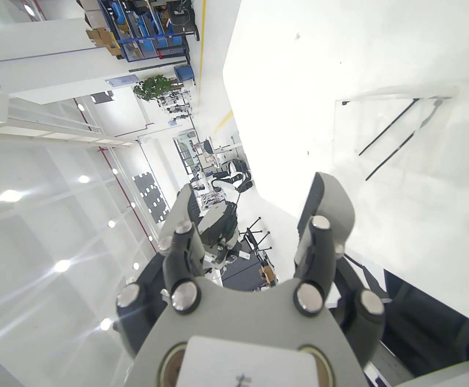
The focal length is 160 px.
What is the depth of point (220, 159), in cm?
394.9
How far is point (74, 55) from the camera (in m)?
3.545
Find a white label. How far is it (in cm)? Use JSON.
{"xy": [212, 362], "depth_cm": 4.4}
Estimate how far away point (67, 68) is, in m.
3.553
